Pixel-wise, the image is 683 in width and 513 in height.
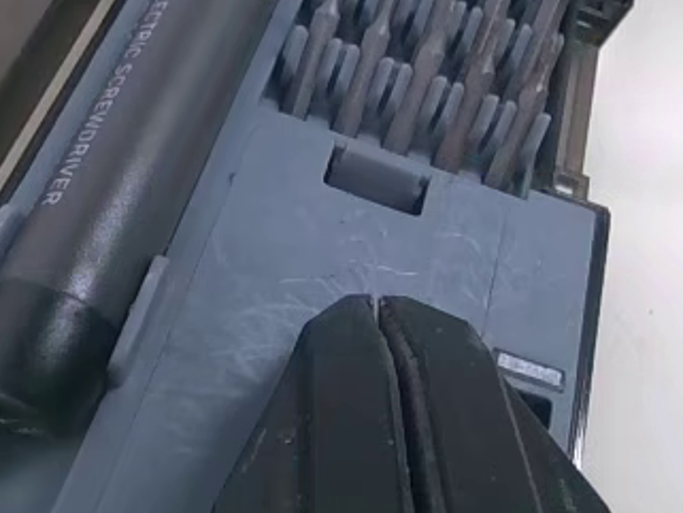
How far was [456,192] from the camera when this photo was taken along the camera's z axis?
12.0cm

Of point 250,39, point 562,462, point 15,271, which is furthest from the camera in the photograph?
point 250,39

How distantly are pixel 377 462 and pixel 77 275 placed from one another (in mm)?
45

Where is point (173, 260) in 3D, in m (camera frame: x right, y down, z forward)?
(-0.021, 0.001, 0.104)

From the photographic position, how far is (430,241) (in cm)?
11.5

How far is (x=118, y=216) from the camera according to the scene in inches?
3.84

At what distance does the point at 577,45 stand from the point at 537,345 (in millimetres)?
59

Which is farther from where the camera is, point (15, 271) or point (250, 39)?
point (250, 39)

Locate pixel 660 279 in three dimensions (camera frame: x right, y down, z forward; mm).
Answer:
(50, 4, 134)

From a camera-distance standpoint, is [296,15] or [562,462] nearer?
[562,462]

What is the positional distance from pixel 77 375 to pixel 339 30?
69mm

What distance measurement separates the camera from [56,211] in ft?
0.316

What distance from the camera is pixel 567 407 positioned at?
106mm

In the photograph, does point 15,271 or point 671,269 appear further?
point 671,269

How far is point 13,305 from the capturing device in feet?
0.294

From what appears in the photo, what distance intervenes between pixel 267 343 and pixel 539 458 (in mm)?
43

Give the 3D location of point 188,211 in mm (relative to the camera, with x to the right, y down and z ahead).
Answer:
(-20, -6, 108)

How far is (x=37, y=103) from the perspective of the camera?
4.65 inches

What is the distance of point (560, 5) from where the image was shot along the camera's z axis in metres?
0.139

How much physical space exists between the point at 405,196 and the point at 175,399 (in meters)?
0.046

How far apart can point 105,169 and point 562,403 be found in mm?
63

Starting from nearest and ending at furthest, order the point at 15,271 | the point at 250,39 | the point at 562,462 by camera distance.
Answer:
the point at 562,462, the point at 15,271, the point at 250,39

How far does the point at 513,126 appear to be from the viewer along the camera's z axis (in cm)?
12.6
